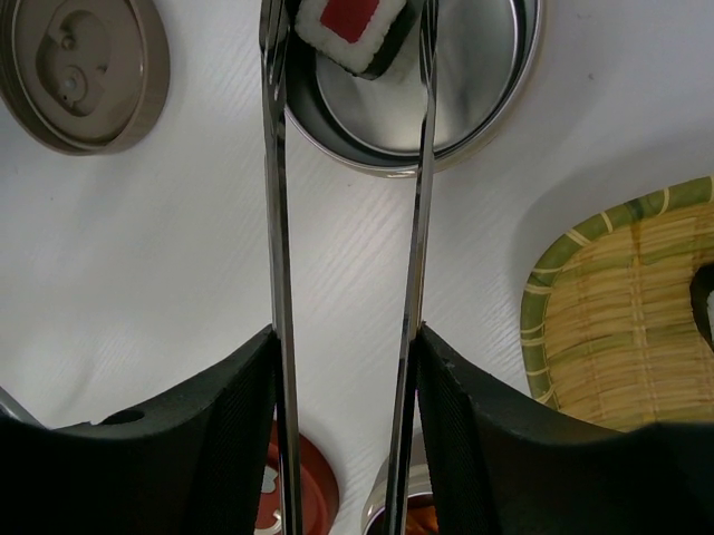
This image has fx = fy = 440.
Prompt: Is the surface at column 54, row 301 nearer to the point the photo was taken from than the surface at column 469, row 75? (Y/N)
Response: N.

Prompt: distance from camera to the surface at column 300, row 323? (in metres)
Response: 0.280m.

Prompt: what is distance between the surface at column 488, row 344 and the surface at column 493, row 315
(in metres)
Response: 0.018m.

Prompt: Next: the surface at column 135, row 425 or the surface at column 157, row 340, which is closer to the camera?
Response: The surface at column 135, row 425.

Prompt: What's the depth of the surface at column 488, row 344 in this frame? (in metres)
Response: 0.249m.

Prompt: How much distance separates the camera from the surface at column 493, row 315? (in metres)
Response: 0.243m.

